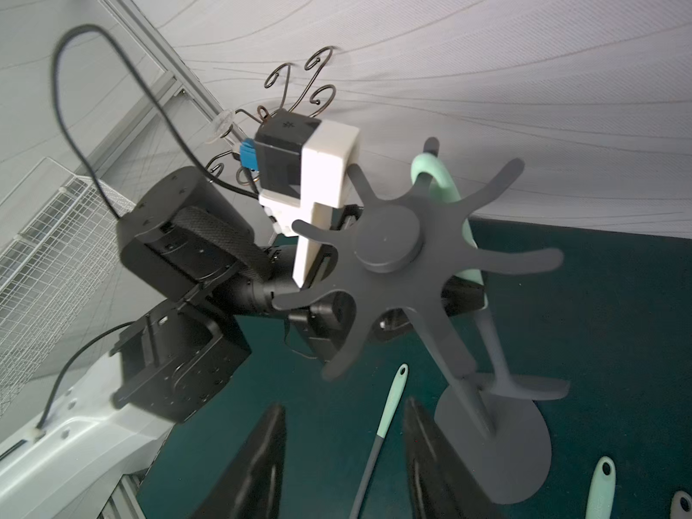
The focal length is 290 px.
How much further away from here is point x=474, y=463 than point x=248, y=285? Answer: 16.8cm
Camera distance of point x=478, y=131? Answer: 43.6cm
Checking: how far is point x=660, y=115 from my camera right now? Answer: 32.1cm
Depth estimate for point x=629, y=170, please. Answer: 38.4cm
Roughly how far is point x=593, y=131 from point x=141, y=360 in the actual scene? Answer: 53.0cm
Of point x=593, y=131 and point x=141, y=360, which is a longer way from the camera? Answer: point x=593, y=131
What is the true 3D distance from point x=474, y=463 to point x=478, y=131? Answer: 43.0cm
